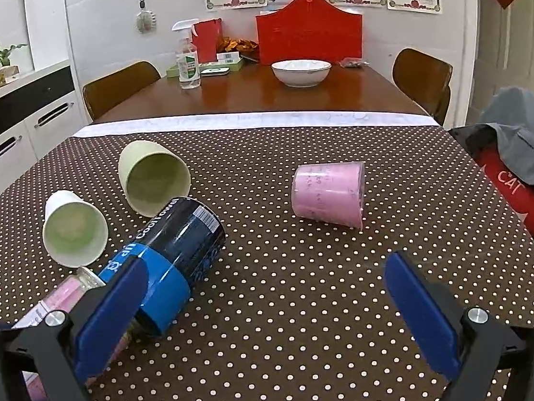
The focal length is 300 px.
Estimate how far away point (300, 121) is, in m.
0.556
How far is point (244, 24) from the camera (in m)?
1.224
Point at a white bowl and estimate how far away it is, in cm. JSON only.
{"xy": [301, 72], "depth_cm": 74.3}
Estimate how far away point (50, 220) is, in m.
0.232
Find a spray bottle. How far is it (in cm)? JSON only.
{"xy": [188, 63], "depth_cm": 83.6}
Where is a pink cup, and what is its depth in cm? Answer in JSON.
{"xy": [330, 190], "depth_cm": 27.3}
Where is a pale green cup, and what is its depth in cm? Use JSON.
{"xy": [152, 178], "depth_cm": 35.0}
